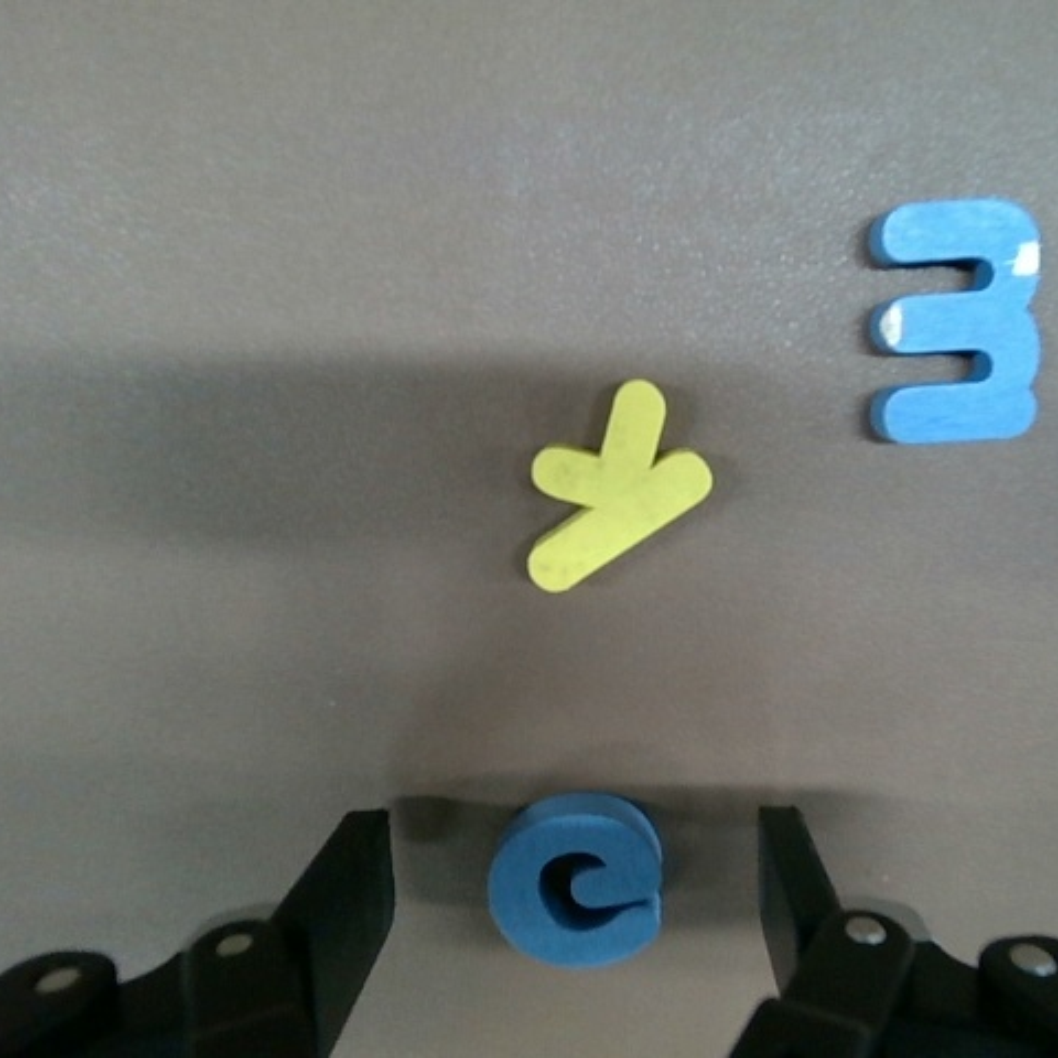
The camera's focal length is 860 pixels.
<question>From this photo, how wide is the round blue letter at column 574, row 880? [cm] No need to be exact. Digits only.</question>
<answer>3</answer>
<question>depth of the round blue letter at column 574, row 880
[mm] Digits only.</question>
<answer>150</answer>
